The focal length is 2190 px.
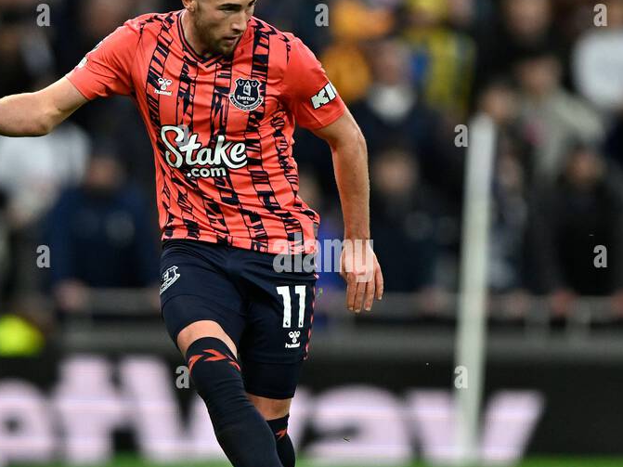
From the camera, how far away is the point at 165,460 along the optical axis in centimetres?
1973

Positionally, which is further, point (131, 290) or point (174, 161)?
point (131, 290)

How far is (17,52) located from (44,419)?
10.7 feet

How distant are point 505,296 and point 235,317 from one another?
10854 mm

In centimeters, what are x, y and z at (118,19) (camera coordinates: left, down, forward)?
(178, -197, 2022)

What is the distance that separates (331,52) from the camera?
812 inches

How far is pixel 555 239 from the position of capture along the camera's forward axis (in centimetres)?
1982

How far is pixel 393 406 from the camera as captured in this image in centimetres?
2014

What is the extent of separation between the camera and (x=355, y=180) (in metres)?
9.66

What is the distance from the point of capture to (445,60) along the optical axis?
2112 centimetres

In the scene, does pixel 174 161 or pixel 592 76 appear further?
pixel 592 76

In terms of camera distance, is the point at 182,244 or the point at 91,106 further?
the point at 91,106

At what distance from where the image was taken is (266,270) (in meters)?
9.57

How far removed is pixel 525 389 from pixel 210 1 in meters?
11.6

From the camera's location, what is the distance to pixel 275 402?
31.9 feet

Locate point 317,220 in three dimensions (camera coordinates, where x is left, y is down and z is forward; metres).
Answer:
(-0.03, -0.06, 9.85)

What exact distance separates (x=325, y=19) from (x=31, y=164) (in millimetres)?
3100

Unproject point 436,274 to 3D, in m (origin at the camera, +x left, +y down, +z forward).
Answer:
(-1.15, 0.37, 20.09)

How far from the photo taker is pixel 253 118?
955 centimetres

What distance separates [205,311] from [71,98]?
1128 mm

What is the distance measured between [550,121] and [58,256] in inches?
187
